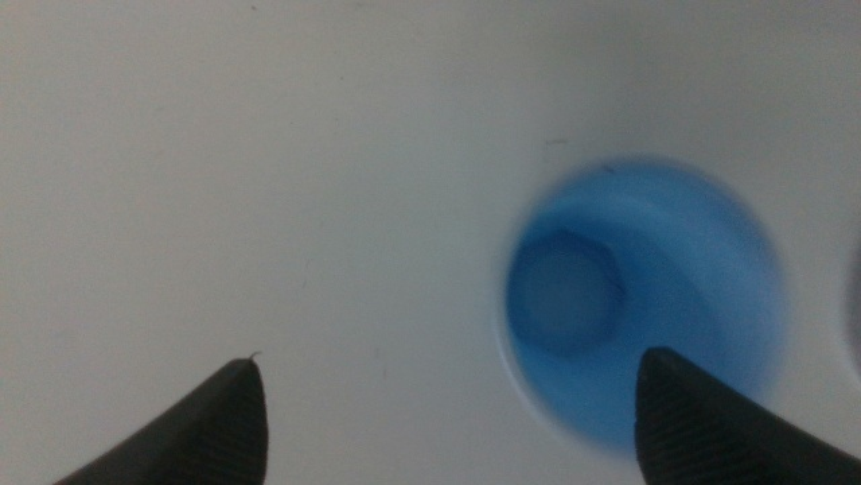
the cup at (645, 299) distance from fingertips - 12.9 cm
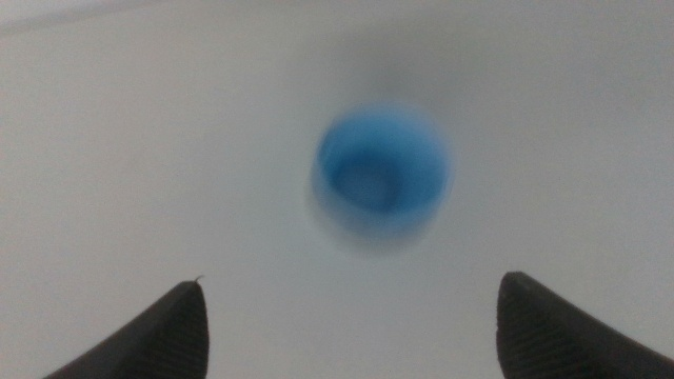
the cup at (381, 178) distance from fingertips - 21.2 cm
